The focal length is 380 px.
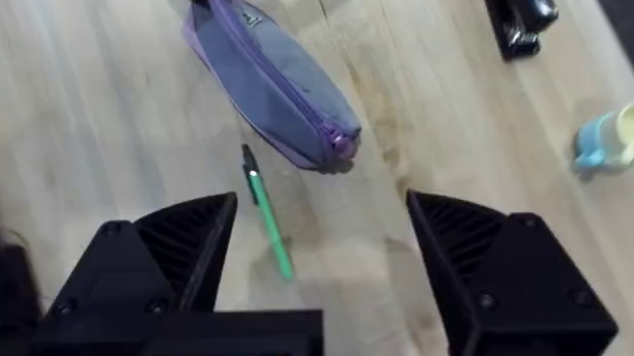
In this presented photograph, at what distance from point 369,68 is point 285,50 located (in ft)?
0.377

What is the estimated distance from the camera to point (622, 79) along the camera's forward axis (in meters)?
0.435

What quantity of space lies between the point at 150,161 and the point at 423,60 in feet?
1.052

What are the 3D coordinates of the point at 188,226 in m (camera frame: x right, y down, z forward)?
(-0.052, 0.020, 0.155)

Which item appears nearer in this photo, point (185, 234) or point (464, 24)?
point (185, 234)

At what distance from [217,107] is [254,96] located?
86 millimetres

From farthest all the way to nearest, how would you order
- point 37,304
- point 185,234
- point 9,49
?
point 9,49
point 37,304
point 185,234

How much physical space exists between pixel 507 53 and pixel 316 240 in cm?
30.0

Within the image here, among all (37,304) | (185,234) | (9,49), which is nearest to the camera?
(185,234)

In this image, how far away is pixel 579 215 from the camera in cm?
41.1

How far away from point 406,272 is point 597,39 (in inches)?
13.97

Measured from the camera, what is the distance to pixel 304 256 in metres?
0.396

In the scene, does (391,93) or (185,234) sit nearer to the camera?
(185,234)

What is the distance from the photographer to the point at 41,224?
39.2cm

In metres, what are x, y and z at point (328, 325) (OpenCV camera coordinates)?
(0.012, 0.150, 0.388)

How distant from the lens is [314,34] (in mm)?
427

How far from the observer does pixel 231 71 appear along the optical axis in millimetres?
350

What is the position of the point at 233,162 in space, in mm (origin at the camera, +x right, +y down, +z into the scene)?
(-89, -16, 406)

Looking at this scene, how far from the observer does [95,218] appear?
39.4 centimetres

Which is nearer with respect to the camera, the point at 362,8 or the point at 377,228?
the point at 377,228

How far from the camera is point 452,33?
43.4 centimetres

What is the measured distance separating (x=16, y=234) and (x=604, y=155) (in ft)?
1.967

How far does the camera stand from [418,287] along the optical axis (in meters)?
0.396
